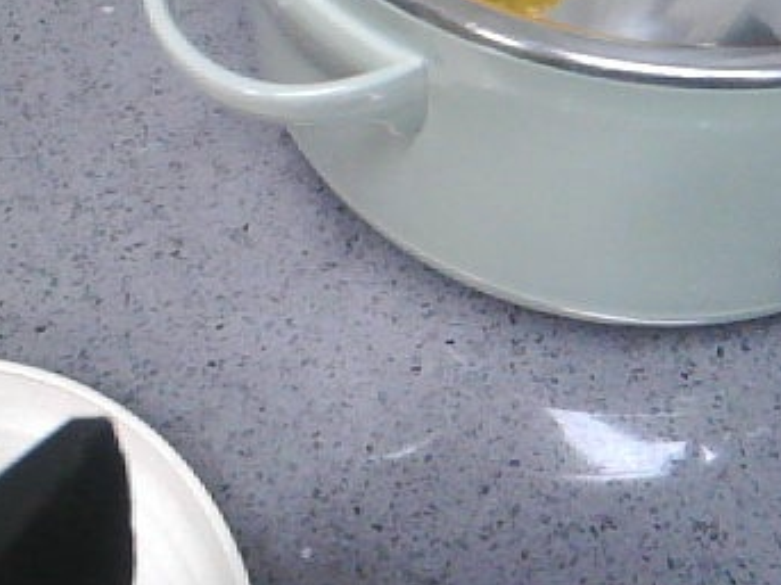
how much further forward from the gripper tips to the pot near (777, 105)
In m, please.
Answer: 0.119 m
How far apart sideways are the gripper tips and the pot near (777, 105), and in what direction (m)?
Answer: 0.063 m right
